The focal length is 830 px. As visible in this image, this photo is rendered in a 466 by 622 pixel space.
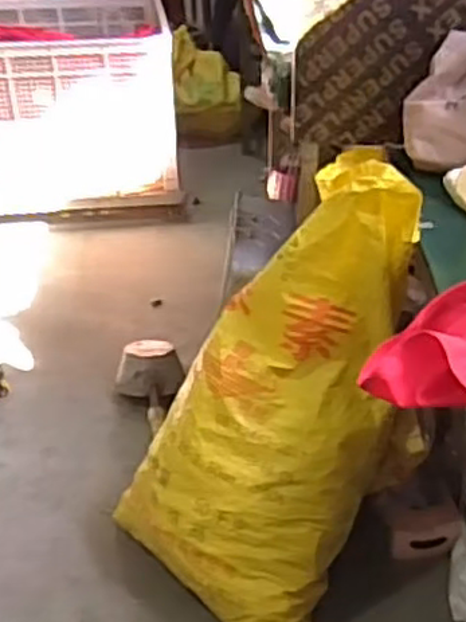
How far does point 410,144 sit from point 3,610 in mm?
1150

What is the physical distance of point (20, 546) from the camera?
1.76 meters

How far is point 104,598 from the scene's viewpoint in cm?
161.5

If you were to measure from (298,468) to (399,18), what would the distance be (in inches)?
31.28

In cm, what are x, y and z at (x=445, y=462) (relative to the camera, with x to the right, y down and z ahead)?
(44.3, 31.7, 169.3)

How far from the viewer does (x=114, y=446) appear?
2.06 m

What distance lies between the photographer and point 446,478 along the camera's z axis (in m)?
1.68

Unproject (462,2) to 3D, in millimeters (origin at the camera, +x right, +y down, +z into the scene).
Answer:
(393, -520, 1468)

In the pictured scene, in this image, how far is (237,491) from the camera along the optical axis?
143.9 cm

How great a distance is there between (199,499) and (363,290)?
0.47 m

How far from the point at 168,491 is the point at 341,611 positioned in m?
0.43

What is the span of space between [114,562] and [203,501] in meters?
0.36

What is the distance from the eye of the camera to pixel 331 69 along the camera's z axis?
1.53 m

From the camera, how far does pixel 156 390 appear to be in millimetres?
2136

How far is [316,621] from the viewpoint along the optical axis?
1569 millimetres

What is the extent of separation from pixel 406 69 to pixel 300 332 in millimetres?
524

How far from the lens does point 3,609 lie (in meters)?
1.60

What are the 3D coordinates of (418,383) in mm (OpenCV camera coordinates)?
(202, 80, 894)
